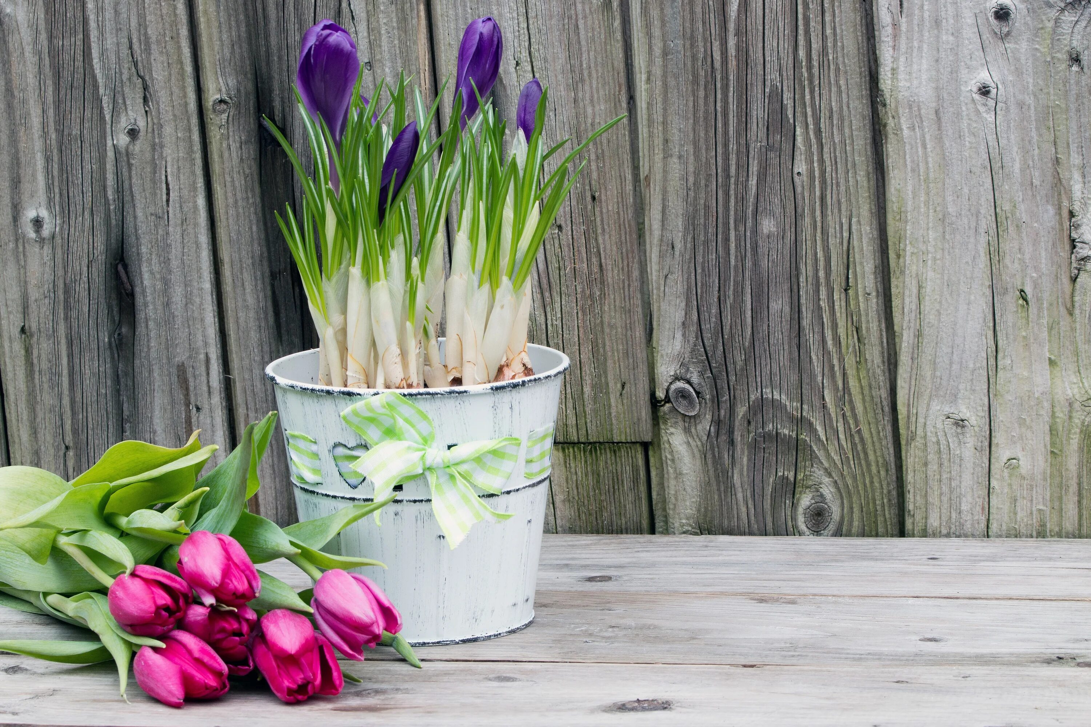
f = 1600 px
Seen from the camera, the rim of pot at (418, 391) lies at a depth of 74 cm.
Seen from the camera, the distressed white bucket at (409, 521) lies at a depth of 75 cm.
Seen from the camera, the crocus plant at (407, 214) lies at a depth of 77 cm.
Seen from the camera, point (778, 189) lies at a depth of 90 cm.
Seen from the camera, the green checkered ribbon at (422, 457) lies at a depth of 74 cm.
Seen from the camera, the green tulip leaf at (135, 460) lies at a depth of 76 cm.
